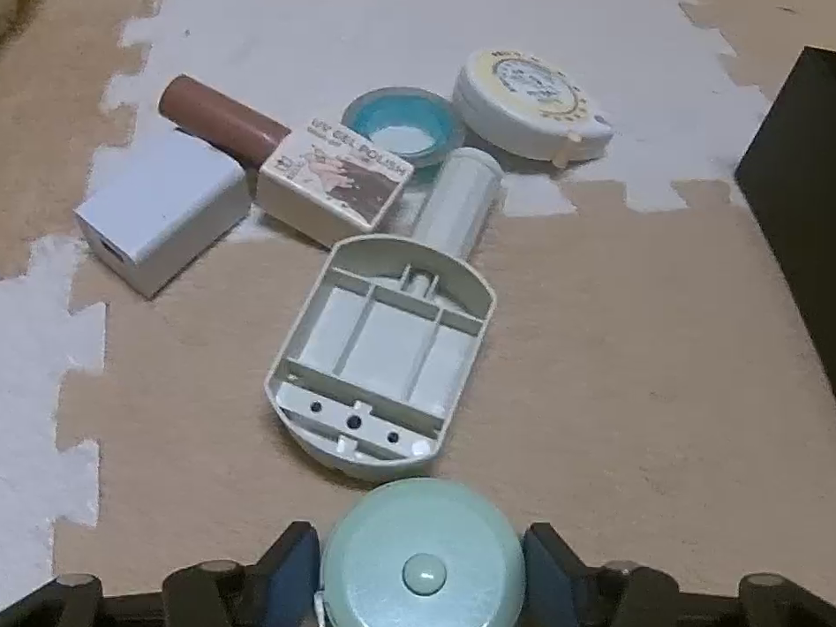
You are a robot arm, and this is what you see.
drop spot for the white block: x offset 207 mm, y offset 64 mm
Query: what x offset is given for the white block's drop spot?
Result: the x offset is 207 mm.
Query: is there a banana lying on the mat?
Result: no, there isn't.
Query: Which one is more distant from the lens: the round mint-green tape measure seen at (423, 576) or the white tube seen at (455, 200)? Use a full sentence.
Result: In terms of distance to the camera, between the round mint-green tape measure seen at (423, 576) and the white tube seen at (455, 200) the larger belongs to the white tube.
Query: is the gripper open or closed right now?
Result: it's closed around a round mint-green object, with the jaws held apart by it.
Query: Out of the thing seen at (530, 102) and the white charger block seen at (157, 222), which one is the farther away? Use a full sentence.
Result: Between the thing seen at (530, 102) and the white charger block seen at (157, 222), the greater distance from the camera belongs to the thing seen at (530, 102).
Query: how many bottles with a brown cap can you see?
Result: there is one.
